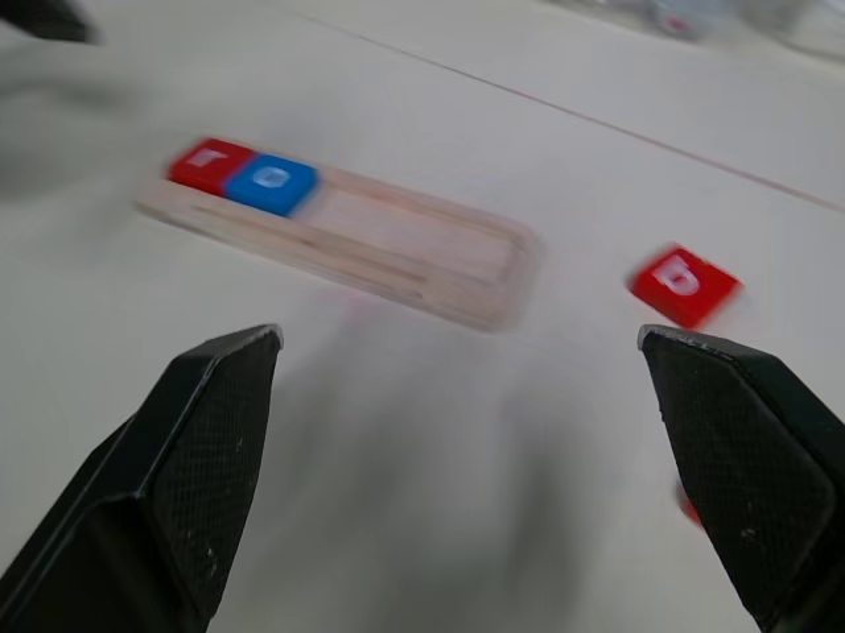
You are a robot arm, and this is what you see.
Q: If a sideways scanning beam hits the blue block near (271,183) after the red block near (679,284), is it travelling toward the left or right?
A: left
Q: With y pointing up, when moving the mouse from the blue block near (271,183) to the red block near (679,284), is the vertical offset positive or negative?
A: negative
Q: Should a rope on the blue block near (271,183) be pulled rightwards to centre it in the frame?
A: yes
